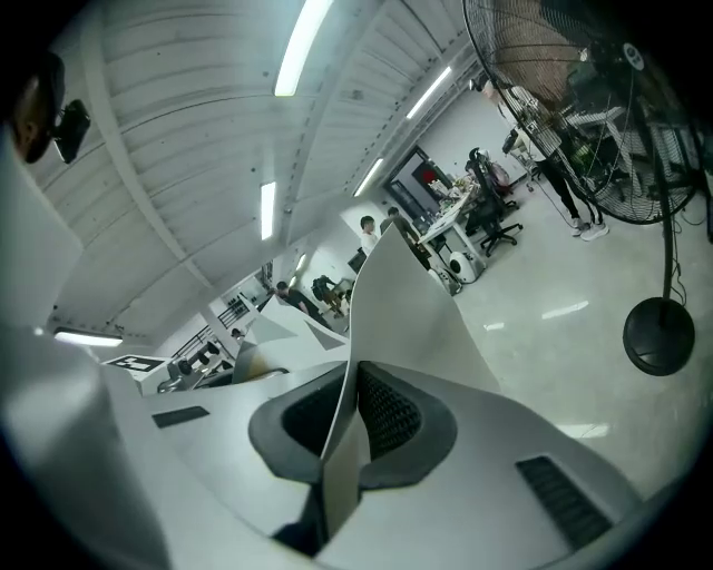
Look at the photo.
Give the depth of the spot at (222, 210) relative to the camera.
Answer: around 74.1 inches
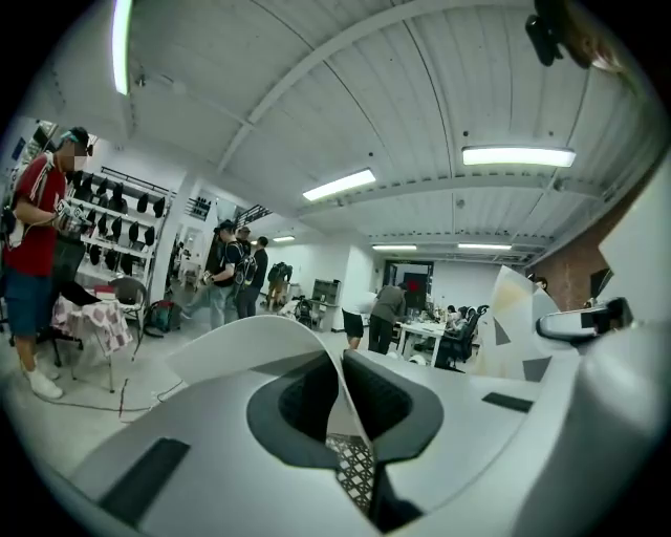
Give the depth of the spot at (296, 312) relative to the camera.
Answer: around 114.0 inches
